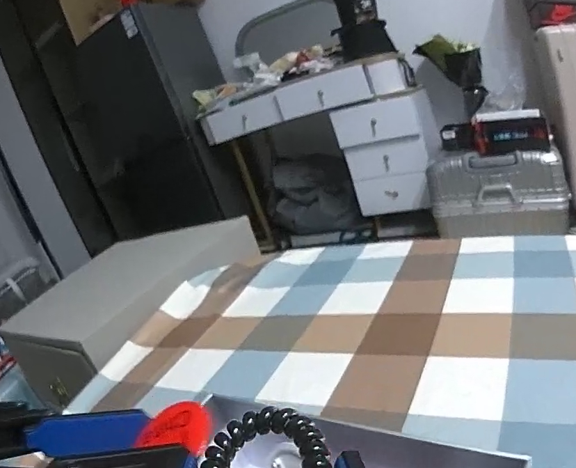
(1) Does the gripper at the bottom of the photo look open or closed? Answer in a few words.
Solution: It looks open.
(2) What's the depth of pixel <119, 55> in this frame (centimetres)?
Solution: Around 196 centimetres.
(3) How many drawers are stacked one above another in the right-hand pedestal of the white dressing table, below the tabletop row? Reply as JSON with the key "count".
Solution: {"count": 3}
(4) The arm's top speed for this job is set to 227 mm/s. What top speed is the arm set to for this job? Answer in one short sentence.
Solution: The arm's top speed is set to 227 mm/s.
(5) Measure pixel <132, 112> to pixel <419, 217>, straight line. (Unit: centimetres)
Solution: Around 149 centimetres.
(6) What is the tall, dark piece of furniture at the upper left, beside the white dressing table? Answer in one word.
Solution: Wardrobe
(7) For the log: distance between the grey box at pixel <483, 465> and pixel <465, 335> (centimetres)?
Solution: Around 19 centimetres.
